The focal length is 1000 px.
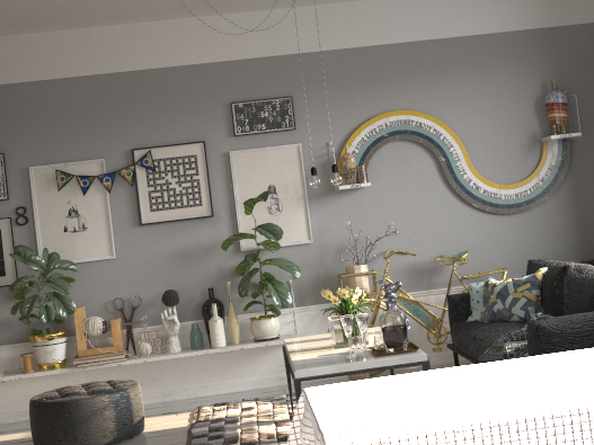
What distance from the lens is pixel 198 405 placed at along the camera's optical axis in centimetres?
760

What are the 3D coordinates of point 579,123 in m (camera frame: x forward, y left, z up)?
(8.14, -2.34, 0.82)

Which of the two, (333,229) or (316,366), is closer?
(316,366)

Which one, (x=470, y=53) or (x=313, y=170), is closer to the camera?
(x=313, y=170)

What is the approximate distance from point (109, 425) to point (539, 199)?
386 centimetres

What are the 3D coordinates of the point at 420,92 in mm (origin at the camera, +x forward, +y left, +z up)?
(8071, -1013, 1058)

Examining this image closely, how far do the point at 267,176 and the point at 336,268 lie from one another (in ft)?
3.03

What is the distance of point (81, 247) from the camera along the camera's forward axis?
25.9 feet

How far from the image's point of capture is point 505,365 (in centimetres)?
304

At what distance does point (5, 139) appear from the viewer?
7883mm

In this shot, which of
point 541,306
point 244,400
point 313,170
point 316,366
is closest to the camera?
point 316,366

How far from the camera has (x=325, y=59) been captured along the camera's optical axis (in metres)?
8.03

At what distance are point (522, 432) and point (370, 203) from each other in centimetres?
577

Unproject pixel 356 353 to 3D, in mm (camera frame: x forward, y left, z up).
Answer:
(5645, -338, -734)

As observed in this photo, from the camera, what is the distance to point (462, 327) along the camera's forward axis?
7.20 m

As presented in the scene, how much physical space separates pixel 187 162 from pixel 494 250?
102 inches

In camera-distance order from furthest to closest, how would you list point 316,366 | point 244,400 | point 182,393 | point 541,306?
point 182,393, point 244,400, point 541,306, point 316,366

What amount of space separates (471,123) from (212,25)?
7.38ft

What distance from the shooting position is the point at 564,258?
8.13m

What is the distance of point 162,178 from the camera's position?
7.93m

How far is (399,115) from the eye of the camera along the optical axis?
8020 mm

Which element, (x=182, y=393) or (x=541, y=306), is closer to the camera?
(x=541, y=306)

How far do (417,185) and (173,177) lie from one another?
6.45ft
